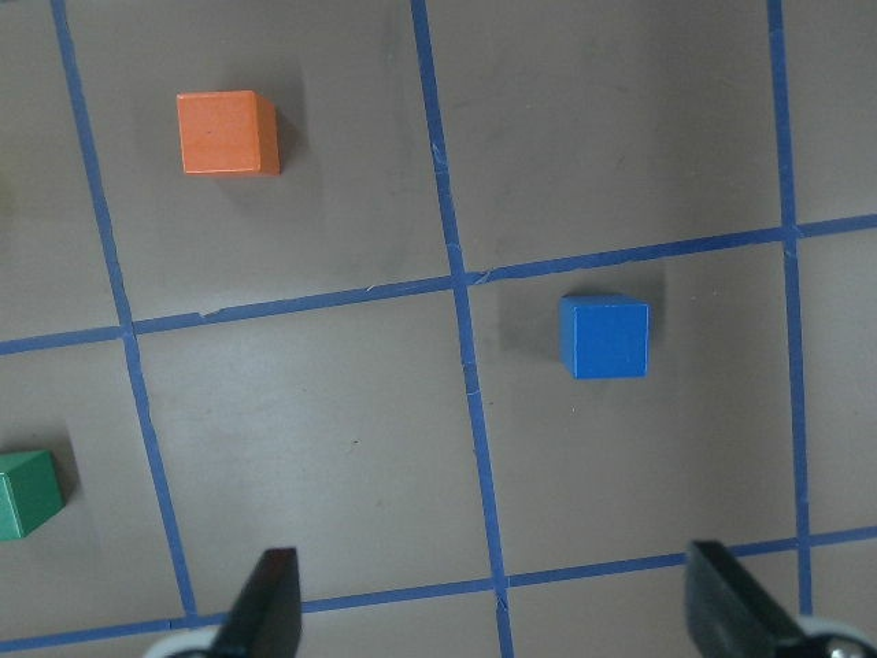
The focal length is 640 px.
> To have my jaws aim straight at the blue block, which way in my camera view: up or down?
up
> In the direction the gripper is pointing, how far off is the blue block? Answer in cm. Just the number.
25.9
> Looking at the gripper, is the green cube off to its left or its right?
left
> What left-right shift would put the TCP in line with the blue block? Answer in cm.
right 9.4
> Is the green cube still farther away than 10 cm along the line the tool tip is pointing?
Yes
